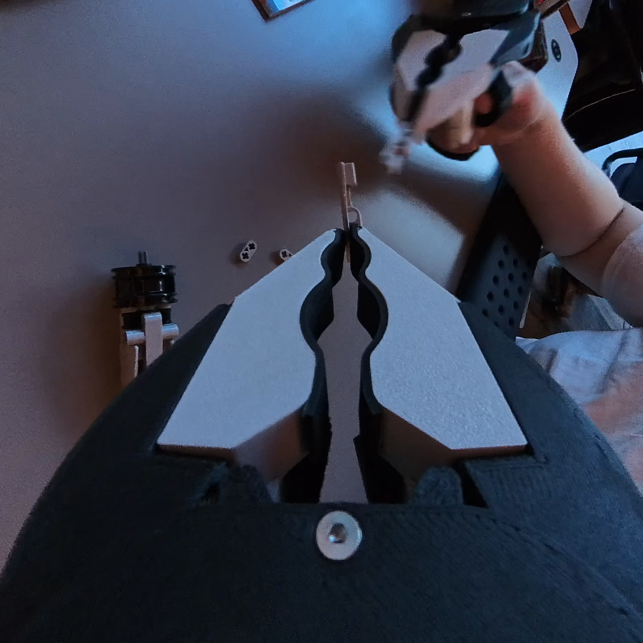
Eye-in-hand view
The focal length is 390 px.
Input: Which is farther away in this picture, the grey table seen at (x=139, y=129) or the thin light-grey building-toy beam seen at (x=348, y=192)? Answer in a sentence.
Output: Between the grey table seen at (x=139, y=129) and the thin light-grey building-toy beam seen at (x=348, y=192), the more distant from the lens is the grey table.
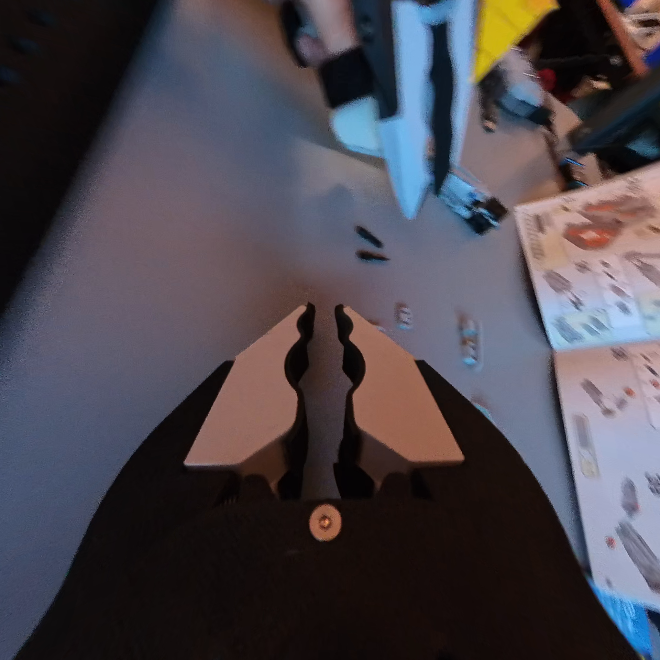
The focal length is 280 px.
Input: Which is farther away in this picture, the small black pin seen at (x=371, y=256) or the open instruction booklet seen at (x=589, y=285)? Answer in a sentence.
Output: Between the small black pin seen at (x=371, y=256) and the open instruction booklet seen at (x=589, y=285), the more distant from the lens is the open instruction booklet.
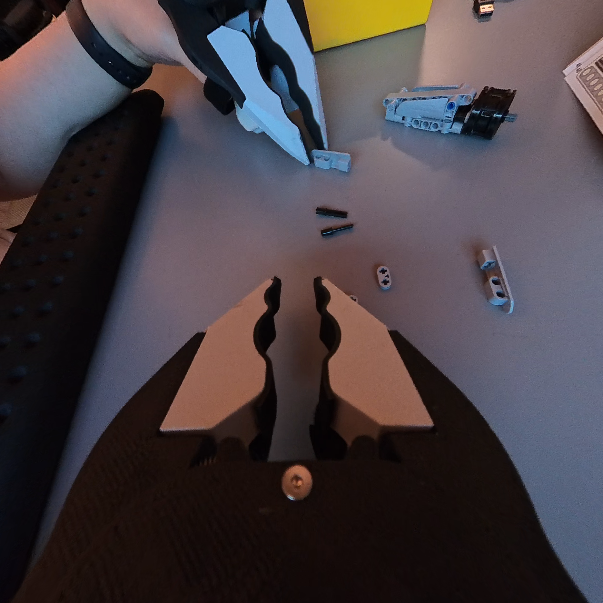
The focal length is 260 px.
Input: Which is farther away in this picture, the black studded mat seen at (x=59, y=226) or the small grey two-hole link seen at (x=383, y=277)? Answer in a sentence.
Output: Between the black studded mat seen at (x=59, y=226) and the small grey two-hole link seen at (x=383, y=277), the more distant from the lens is the black studded mat.
